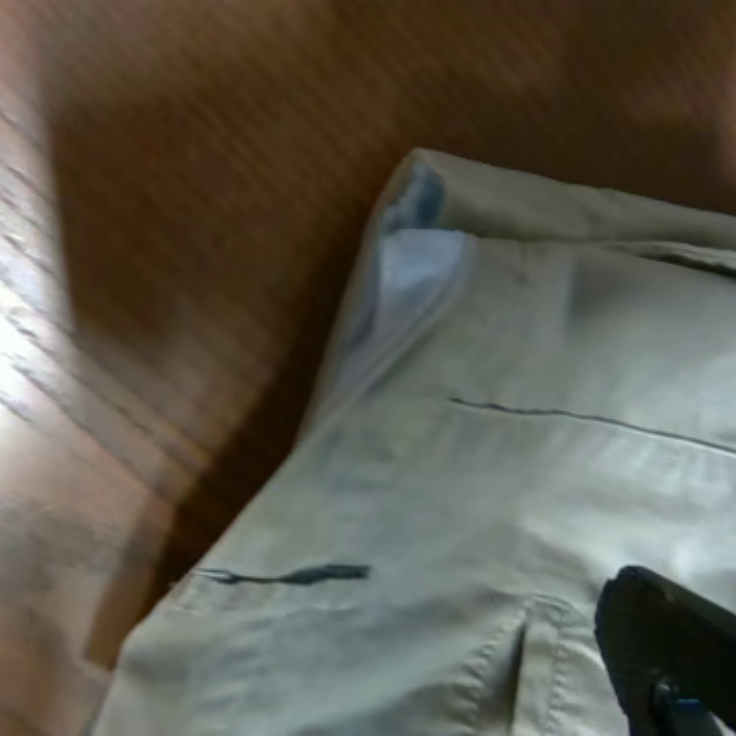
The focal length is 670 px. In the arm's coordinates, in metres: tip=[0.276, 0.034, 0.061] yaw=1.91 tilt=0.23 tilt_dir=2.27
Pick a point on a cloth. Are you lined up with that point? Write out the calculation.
Cloth: at (628, 387)
Where the gripper would land: (221, 397)
Offset right in the picture: about 0.111 m
Offset up in the picture: about -0.004 m
Picture right, in the arm's axes = (cos(yaw), sin(yaw)) = (cos(1.91), sin(1.91)) = (-0.333, 0.943)
Picture up, in the arm's axes = (-sin(yaw), cos(yaw)) = (-0.943, -0.333)
Move = offset right * picture right + offset up * picture up = 0.111 * (-0.333, 0.943) + (-0.004) * (-0.943, -0.333) = (-0.033, 0.106) m
Target = tip + move = (0.276, 0.034) + (-0.033, 0.106) = (0.243, 0.140) m
Length of the move = sqrt((-0.033)^2 + 0.106^2) = 0.111 m
Lined up (within 0.02 m)? 0.111 >= 0.02, so no
